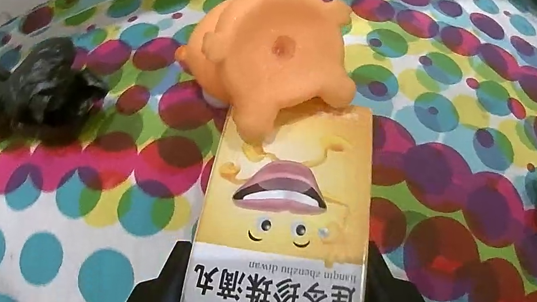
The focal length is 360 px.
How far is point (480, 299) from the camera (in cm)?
11.4
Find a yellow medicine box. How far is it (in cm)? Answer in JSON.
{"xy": [286, 224], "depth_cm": 10.6}
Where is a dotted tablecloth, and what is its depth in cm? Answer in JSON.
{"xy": [48, 259], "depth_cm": 12.2}
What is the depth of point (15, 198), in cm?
13.5
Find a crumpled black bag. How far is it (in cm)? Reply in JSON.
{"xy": [19, 86], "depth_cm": 11.5}
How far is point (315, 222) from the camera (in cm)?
10.7
